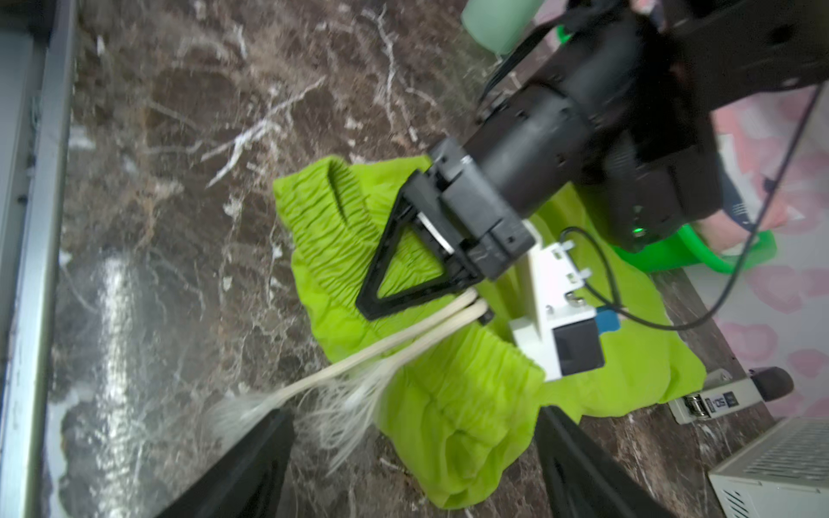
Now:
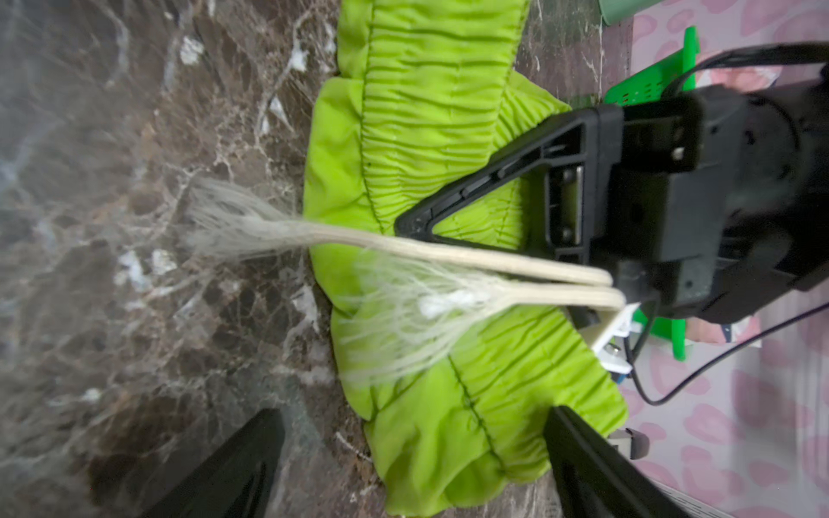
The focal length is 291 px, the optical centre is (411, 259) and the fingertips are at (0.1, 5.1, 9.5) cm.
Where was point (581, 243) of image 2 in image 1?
[454, 251]
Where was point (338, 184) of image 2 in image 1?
[316, 302]
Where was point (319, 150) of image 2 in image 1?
[301, 290]
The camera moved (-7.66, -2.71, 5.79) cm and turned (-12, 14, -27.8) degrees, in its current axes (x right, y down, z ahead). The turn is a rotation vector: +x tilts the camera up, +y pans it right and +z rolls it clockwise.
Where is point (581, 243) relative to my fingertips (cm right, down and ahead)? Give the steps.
In image 1: (454, 251)
Lens distortion: small
Corrected for the turn = (454, 251) rotated by (12, -14, 27.8) degrees = (399, 196)
Disparity in x = 399 - 581 = -182 px
Pixels from centre = 399 - 411 = -12 px
Depth = (focal length * move right - pixels from centre * move ahead) / disparity = (291 * (-7.66) - (-12) * 5.79) / (-182) = (-2229.06 - (-69.48)) / (-182) = -2159.58 / (-182) = 11.9 cm
Right of the camera = (x - centre x) * depth / focal length = (581 - 411) * 11.9 / 291 = 7.0 cm
Down from the camera = (y - centre y) * depth / focal length = (243 - 259) * 11.9 / 291 = -0.7 cm
Offset = (right, down, depth) - fingertips = (7.0, -0.7, 11.9) - (0.1, 5.1, 9.5) = (6.9, -5.8, 2.4) cm
Is that point where the fingertips would close? no
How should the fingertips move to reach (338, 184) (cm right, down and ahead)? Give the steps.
In image 1: (316, 302)
Lens distortion: small
Corrected for the turn = (316, 302) rotated by (12, -14, 27.8) degrees = (235, 170)
Disparity in x = 235 - 338 = -103 px
Pixels from centre = 235 - 411 = -176 px
Depth = (focal length * move right - pixels from centre * move ahead) / disparity = (291 * (-7.66) - (-176) * 5.79) / (-103) = (-2229.06 - (-1019.04)) / (-103) = -1210.02 / (-103) = 11.7 cm
Right of the camera: about -3.0 cm
Down from the camera: about -2.8 cm
Offset = (right, down, depth) - fingertips = (-3.0, -2.8, 11.7) - (0.1, 5.1, 9.5) = (-3.1, -7.9, 2.2) cm
Is that point where the fingertips would close? no
